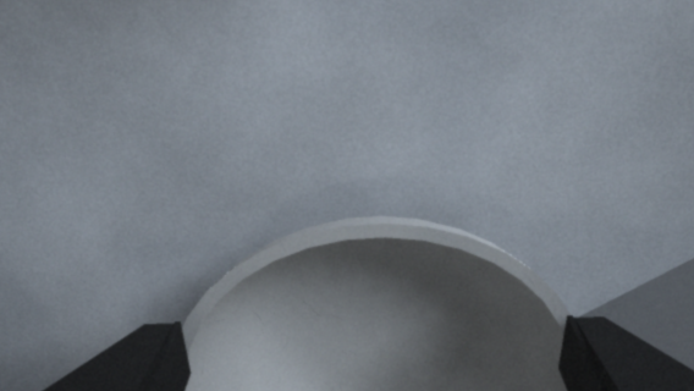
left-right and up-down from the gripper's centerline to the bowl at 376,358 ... 0.2 centimeters to the right / 2.7 centimeters down
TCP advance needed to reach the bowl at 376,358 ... 2.4 centimeters
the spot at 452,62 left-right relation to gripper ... right
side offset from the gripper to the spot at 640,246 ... 6.3 centimeters to the right
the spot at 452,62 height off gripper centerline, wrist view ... 4.9 centimeters up
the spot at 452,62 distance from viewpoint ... 12.0 centimeters
